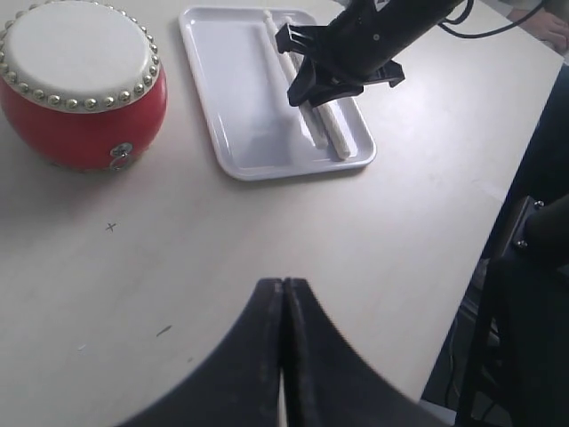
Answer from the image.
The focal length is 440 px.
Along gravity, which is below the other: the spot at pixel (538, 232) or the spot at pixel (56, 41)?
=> The spot at pixel (538, 232)
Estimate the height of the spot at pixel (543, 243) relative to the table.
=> Approximately 0.047m
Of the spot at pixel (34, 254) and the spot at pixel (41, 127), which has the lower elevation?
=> The spot at pixel (34, 254)
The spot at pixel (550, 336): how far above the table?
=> Approximately 0.000m
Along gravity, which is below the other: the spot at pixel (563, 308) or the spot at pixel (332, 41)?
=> The spot at pixel (563, 308)
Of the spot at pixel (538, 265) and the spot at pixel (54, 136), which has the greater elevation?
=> The spot at pixel (54, 136)
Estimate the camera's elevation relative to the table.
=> Approximately 0.388m
